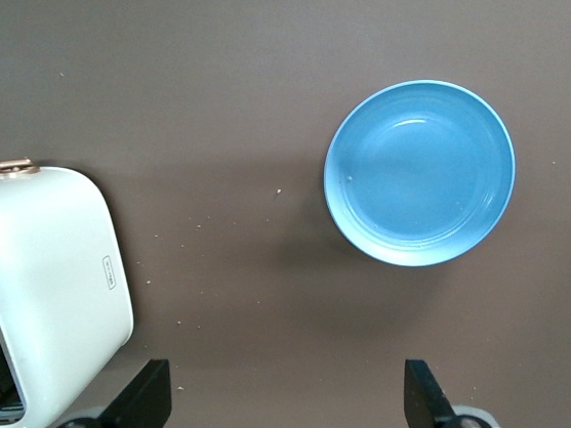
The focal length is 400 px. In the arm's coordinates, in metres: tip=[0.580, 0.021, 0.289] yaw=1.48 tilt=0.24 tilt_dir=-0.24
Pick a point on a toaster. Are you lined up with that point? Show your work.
Toaster: at (44, 296)
Going straight down, the gripper lands at: (313, 188)
Error right in the image ≈ -0.227 m
Error up in the image ≈ -0.055 m
Image right, in the arm's axes = (cos(yaw), sin(yaw)) = (cos(1.48), sin(1.48)) = (0.091, 0.996)
Image up, in the arm's axes = (-sin(yaw), cos(yaw)) = (-0.996, 0.091)
Move = error right × image right + error up × image up = -0.227 × (0.091, 0.996) + (-0.055) × (-0.996, 0.091) = (0.034, -0.231) m
Target = tip + move = (0.580, 0.021) + (0.034, -0.231) = (0.614, -0.210) m
Distance to move = √(0.034² + (-0.231)²) = 0.233 m
Lined up (within 0.02 m)? 0.233 ≥ 0.02, so no
